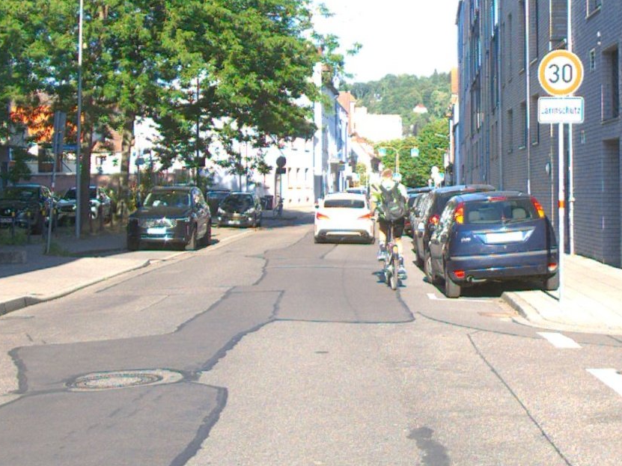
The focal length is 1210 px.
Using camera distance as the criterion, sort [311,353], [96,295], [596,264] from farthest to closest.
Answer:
[596,264] > [96,295] > [311,353]

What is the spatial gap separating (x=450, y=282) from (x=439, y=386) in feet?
29.0

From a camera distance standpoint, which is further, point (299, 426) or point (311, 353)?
point (311, 353)

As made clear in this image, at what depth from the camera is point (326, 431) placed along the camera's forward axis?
7.42m

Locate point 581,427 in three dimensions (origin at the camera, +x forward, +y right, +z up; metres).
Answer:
(7.41, 1.66, -1.14)

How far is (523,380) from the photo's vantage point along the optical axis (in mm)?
9207

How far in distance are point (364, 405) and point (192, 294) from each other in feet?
33.1

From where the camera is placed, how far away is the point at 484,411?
796 cm

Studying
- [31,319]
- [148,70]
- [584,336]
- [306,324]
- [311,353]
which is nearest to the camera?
[311,353]

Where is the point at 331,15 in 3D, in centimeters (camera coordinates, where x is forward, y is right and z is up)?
(4752, 80, 822)

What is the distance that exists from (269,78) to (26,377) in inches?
1580

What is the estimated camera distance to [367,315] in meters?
14.3

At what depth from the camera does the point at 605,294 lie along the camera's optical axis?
16389mm

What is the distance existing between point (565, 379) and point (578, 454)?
8.59 ft

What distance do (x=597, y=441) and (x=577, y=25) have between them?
1972 cm

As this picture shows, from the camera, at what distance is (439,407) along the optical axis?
320 inches

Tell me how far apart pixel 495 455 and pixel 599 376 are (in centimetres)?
311

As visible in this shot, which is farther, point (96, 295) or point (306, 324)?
point (96, 295)

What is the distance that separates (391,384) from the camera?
30.1 feet

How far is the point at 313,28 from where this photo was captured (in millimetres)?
53173

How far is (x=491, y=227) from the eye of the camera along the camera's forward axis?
17.4 meters

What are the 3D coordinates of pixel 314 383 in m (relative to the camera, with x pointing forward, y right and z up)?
(9.33, 0.03, -1.10)
